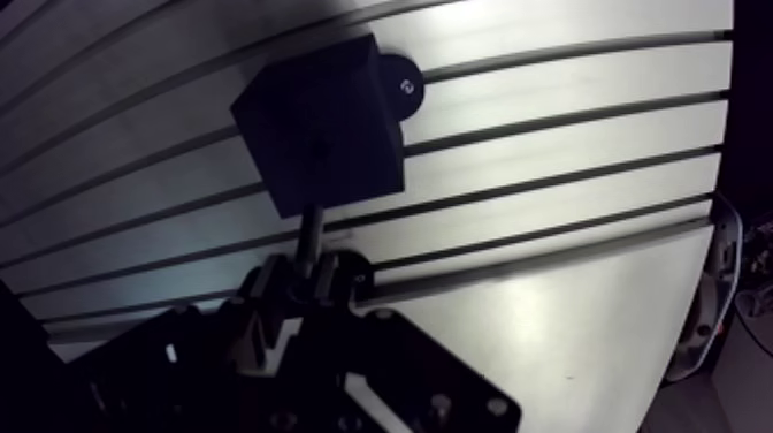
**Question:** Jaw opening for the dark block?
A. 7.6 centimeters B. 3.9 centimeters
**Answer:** A. 7.6 centimeters

